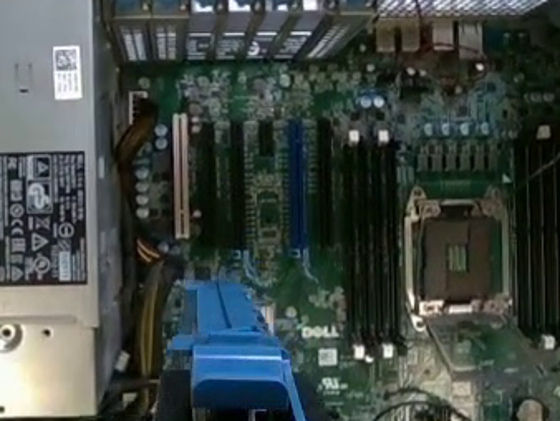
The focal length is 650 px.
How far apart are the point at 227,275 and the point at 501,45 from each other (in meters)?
0.259

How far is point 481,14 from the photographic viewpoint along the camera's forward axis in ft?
1.457

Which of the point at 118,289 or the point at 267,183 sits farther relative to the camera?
the point at 267,183

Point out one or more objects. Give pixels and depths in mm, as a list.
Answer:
- motherboard (385,237): 482 mm

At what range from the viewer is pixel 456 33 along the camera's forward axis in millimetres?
466

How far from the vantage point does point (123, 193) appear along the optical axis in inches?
17.45

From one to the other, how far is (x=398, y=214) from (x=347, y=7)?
0.171m

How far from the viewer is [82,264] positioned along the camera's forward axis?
1.001 ft

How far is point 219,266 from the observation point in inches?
18.28

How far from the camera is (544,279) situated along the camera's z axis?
500mm

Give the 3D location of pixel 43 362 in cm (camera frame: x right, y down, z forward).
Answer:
(-11.4, 7.4, 30.3)

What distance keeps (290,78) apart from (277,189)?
81mm

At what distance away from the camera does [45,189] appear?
0.993 feet

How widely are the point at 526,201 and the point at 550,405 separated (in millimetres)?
151

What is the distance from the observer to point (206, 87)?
465mm

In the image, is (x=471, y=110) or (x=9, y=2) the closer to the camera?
(x=9, y=2)

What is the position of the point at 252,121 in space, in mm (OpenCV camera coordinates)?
(-20, -63, 470)

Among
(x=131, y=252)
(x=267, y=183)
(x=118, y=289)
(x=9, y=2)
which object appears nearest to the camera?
(x=9, y=2)
